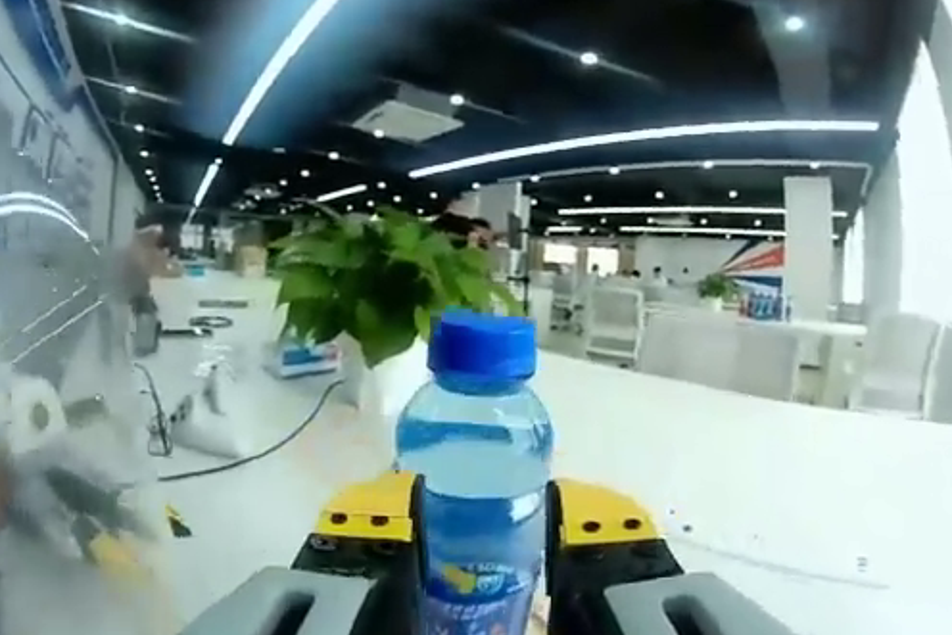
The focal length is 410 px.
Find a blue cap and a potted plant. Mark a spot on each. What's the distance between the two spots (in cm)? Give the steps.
Blue cap: pixel (469, 342), depth ≈ 13.3 cm
Potted plant: pixel (367, 281), depth ≈ 52.5 cm
Difference across the image ≈ 15.6 cm
Depth difference = 52.5 − 13.3 = 39.2 cm
Distance = √(difference across the image² + depth difference²) = √(15.6² + 39.2²) = 42.2 cm
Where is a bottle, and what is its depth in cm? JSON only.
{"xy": [475, 432], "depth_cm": 13.0}
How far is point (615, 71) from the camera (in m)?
2.94
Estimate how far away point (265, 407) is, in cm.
55.0
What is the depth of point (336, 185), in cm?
490.4
